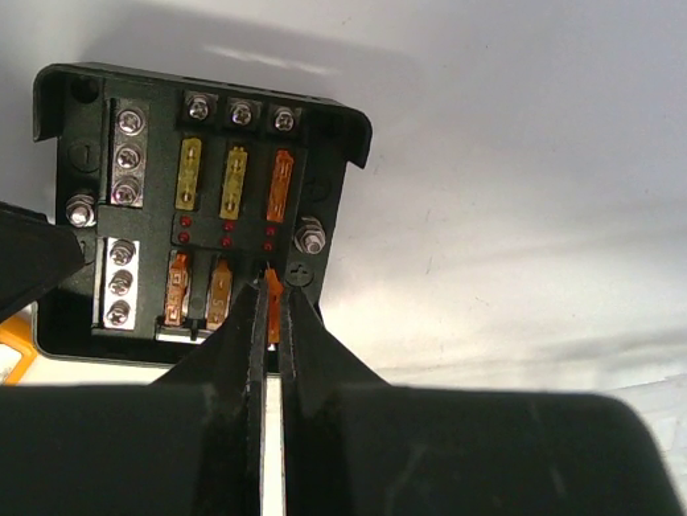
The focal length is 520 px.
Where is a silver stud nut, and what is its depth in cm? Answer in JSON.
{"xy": [131, 121], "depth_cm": 13.7}
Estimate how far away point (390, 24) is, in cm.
16.1
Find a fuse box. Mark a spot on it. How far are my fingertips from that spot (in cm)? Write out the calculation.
Where the fingertips would meet: at (264, 296), depth ≈ 14.9 cm
Fuse box: at (196, 184), depth ≈ 14.4 cm
Forward = object depth − fingertip depth = 14.4 − 14.9 = -0.5 cm
Right of the fingertips ≈ -1.9 cm
Down from the fingertips ≈ -3.2 cm
Total distance = √(forward² + right² + down²) = √((-0.5)² + (-1.9)² + (-3.2)²) = 3.8 cm
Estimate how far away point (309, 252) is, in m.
0.16
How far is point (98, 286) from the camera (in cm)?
15.3
